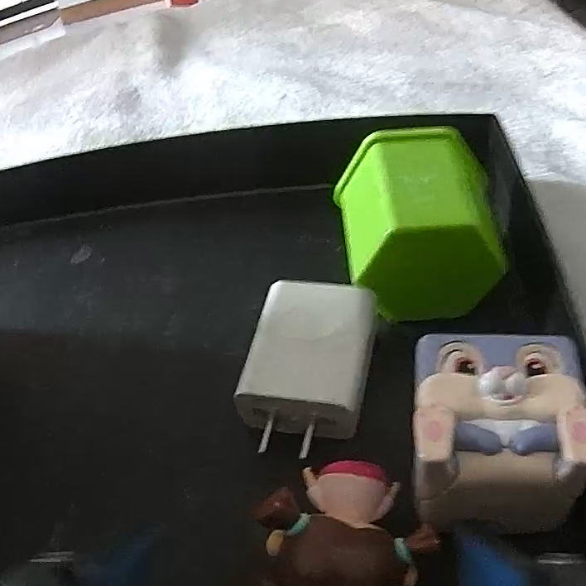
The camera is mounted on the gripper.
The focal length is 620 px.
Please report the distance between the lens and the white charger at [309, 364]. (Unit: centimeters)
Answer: Roughly 16.7cm.
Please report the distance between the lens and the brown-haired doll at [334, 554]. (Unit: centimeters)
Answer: Roughly 12.6cm.
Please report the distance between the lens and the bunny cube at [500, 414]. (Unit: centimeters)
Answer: Roughly 12.8cm.
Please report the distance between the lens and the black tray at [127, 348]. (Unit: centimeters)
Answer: Roughly 20.2cm.
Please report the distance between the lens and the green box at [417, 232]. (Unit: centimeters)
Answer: Roughly 16.4cm.
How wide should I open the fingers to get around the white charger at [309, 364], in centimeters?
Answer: I'd put it at 3.4cm.
